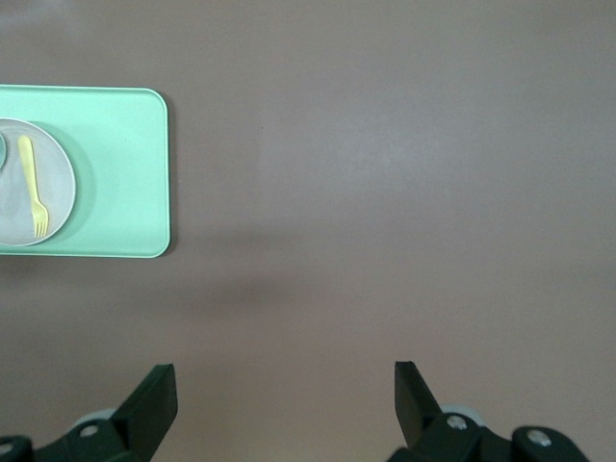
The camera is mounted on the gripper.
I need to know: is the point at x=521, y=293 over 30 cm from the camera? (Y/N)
Y.

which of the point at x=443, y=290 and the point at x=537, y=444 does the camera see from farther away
point at x=443, y=290

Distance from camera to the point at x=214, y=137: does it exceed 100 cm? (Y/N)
N.

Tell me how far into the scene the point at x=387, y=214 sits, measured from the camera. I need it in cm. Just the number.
60.0

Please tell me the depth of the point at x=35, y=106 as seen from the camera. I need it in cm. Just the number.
57.7

